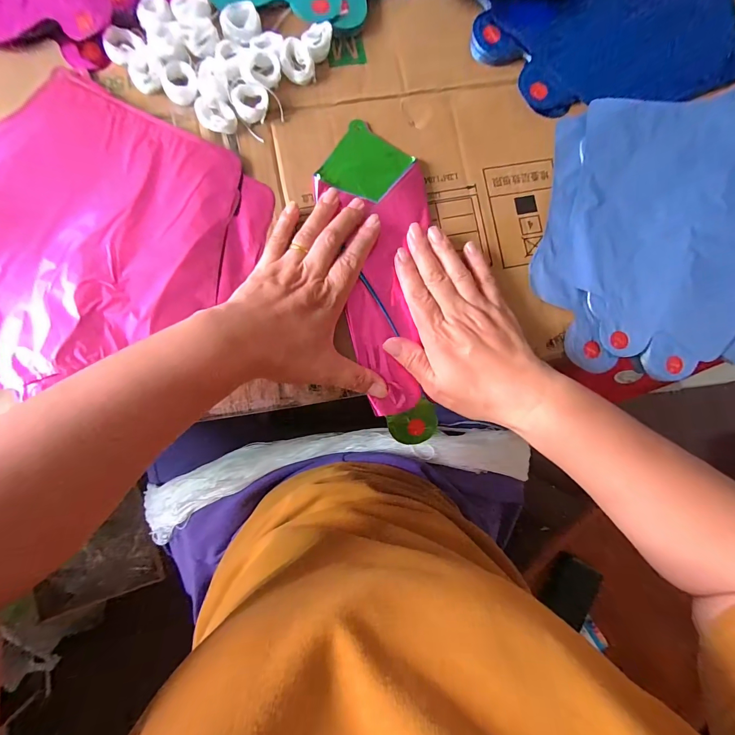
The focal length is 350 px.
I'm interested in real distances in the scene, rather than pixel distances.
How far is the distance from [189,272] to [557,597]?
0.77 m

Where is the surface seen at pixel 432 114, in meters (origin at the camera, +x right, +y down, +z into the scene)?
(0.057, -0.222, 0.311)

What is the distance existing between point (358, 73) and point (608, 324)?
307 mm

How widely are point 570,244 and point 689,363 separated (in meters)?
0.14

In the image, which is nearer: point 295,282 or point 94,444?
point 94,444

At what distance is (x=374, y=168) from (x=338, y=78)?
88 mm

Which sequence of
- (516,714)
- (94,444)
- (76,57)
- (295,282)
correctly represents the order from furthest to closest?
1. (76,57)
2. (295,282)
3. (94,444)
4. (516,714)

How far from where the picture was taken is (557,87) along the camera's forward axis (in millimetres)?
313

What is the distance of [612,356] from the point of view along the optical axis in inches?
11.91

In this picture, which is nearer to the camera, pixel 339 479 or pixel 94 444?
pixel 94 444

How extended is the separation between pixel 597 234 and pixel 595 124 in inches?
3.89

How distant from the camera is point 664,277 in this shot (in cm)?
30.9

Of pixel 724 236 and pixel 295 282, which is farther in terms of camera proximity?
pixel 724 236

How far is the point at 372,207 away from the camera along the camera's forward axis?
0.972ft

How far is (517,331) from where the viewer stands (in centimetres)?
27.3

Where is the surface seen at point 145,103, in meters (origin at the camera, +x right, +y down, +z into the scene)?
(-0.186, -0.221, 0.297)

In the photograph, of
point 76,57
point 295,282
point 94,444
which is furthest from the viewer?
point 76,57

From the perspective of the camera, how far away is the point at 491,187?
310 mm

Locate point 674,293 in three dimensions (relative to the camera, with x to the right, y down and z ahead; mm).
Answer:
(266, -65, 308)

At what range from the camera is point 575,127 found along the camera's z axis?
0.31 metres

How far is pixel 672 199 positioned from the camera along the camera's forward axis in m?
0.32

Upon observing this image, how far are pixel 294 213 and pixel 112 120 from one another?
164 millimetres

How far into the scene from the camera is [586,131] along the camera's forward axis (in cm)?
31.3
